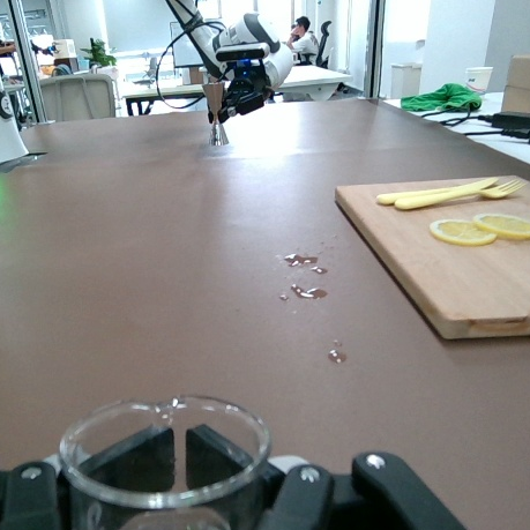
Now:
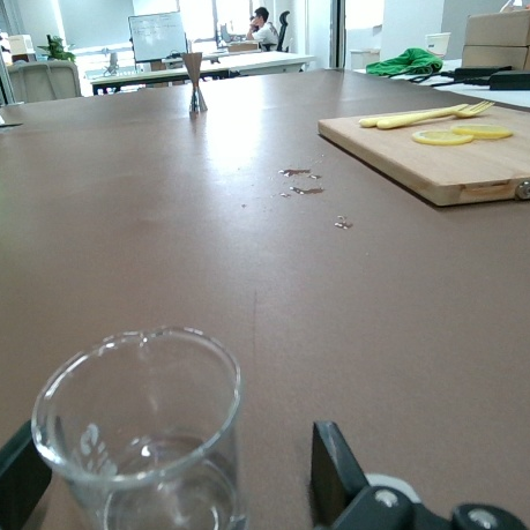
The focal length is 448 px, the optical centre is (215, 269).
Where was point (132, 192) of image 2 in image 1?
[130, 273]
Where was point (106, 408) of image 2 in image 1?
out of view
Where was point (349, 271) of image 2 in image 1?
[329, 437]
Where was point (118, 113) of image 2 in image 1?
[142, 146]
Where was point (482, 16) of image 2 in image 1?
[526, 59]
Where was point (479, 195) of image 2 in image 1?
[490, 331]
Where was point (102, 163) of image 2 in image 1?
[110, 222]
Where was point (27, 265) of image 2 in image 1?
[5, 376]
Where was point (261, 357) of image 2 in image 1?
out of view
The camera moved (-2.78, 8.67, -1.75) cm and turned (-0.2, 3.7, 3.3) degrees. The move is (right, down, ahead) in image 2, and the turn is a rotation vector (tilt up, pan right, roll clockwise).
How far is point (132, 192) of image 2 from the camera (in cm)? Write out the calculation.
Match in image 1: (130, 273)
Lens distortion: small
Corrected for the turn = (130, 273) rotated by (0.2, -3.7, -3.3) degrees = (100, 277)
Disparity in y = 277 - 192 = 85 px
Pixels from centre = 277 - 269 = 8 px
Depth = (focal length * move down - pixels from centre * move ahead) / disparity = (448 * 8.67 - 8 * (-1.75)) / 85 = (3884.16 - (-14)) / 85 = 3898.16 / 85 = 45.9 cm
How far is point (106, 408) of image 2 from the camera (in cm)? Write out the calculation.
Match in image 1: out of view, so can't triangulate
Estimated depth ≈ 15.9 cm
